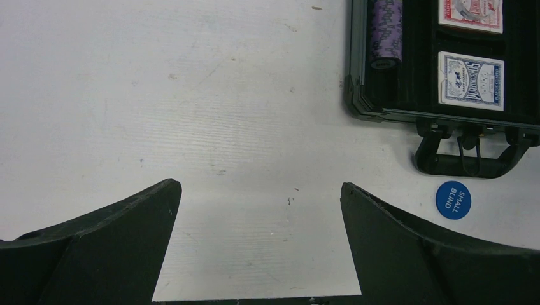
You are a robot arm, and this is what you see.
Compared with the jaws, the black case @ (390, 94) is off to the right.
Relative to the gripper, the case handle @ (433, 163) is on the right.
To be in line with the blue disc, the fingertips should slide 23.9cm right.
Along where the gripper points, the separation between its tips and the blue disc is 10.0cm.
